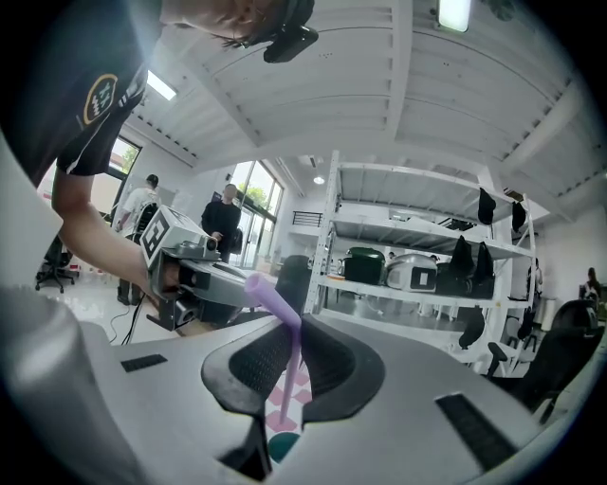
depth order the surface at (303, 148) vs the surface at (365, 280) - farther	surface at (303, 148)
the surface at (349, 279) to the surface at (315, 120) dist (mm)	1937
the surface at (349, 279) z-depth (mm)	970
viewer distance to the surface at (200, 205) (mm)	2958
